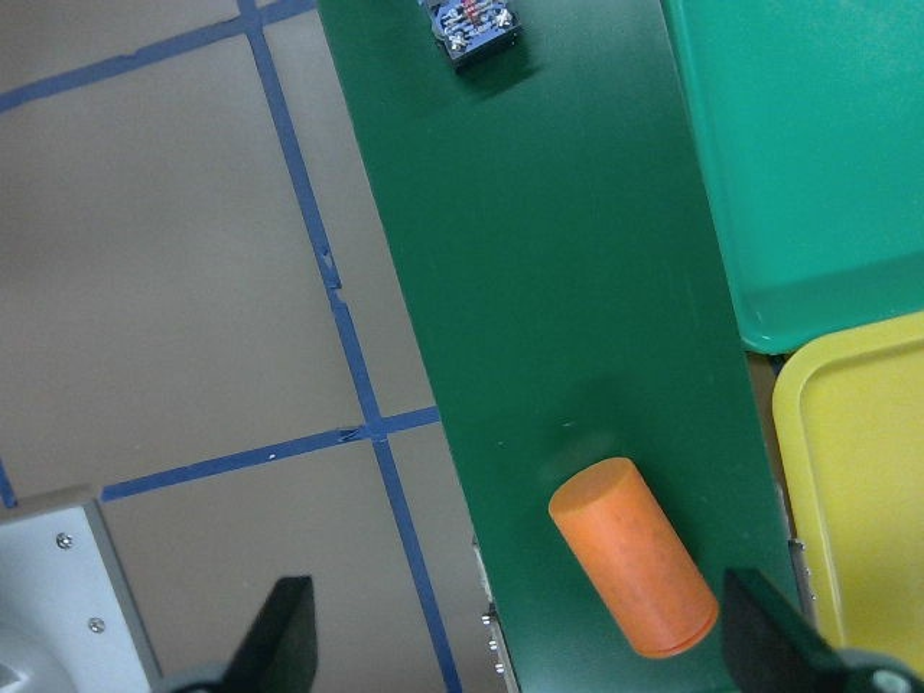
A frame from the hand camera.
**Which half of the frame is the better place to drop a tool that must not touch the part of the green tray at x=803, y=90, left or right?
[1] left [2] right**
1

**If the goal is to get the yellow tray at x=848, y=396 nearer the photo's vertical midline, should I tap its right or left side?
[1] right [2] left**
1

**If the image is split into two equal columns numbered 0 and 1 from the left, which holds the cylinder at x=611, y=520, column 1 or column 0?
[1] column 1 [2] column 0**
1

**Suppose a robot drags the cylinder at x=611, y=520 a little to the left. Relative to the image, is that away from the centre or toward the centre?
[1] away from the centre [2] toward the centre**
2

